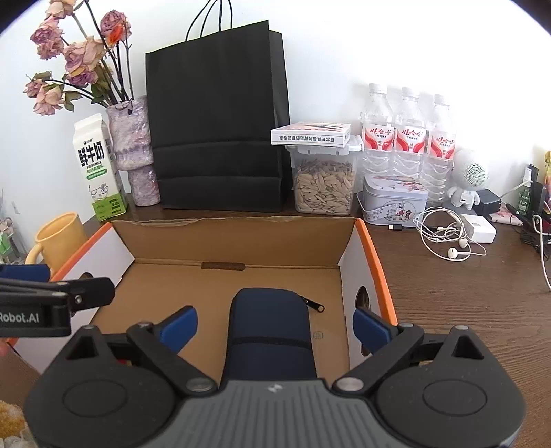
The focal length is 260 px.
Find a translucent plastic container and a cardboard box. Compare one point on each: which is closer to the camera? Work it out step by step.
Translucent plastic container: at (324, 171), depth ≈ 38.3 cm
Cardboard box: at (198, 263), depth ≈ 32.2 cm
Comparison: 32.2 < 38.3
Closer to the camera: cardboard box
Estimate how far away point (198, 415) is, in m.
0.044
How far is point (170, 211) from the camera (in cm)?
48.4
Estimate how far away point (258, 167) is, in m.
0.405
